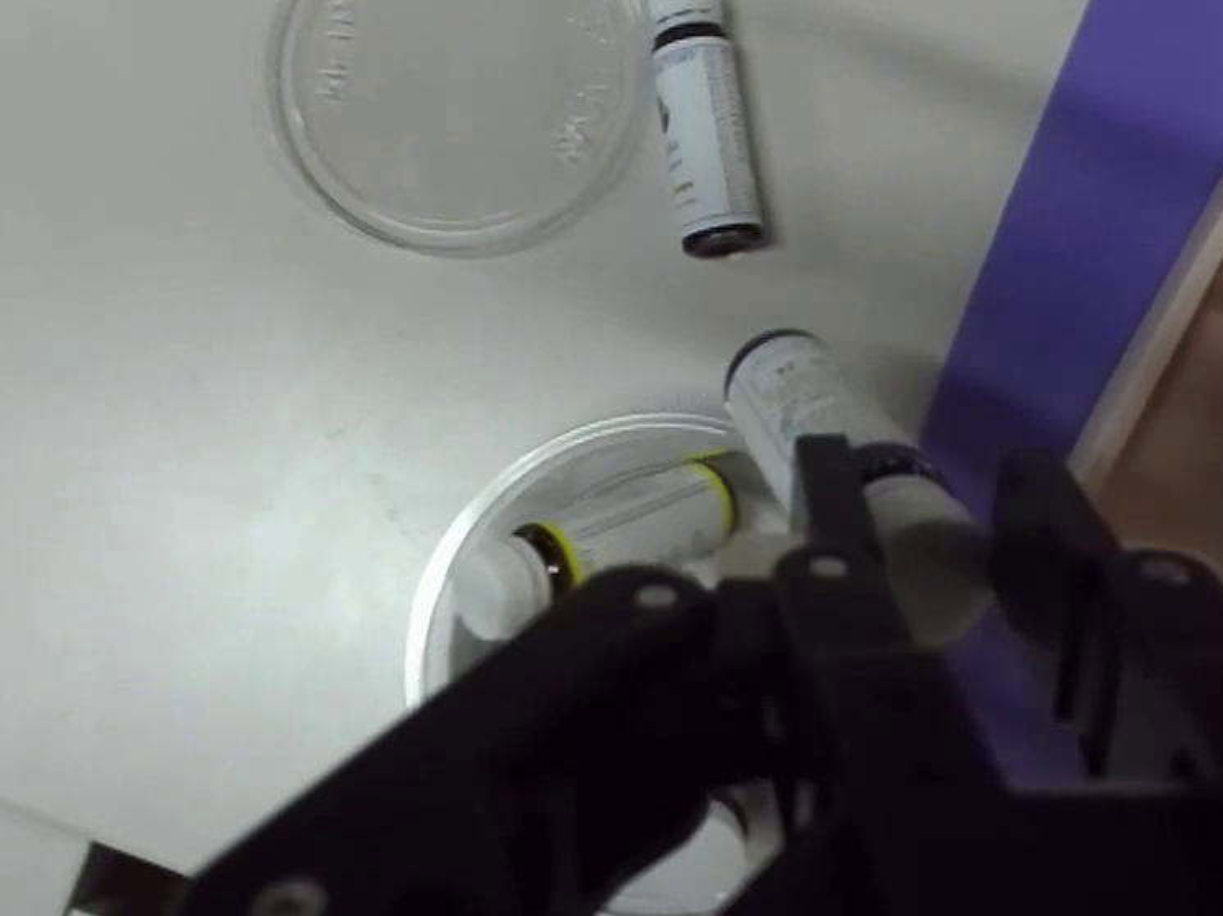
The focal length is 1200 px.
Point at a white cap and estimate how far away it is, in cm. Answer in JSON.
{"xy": [500, 574], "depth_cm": 27.2}
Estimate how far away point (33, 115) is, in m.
0.366
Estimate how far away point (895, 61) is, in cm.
36.5
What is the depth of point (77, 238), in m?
0.363
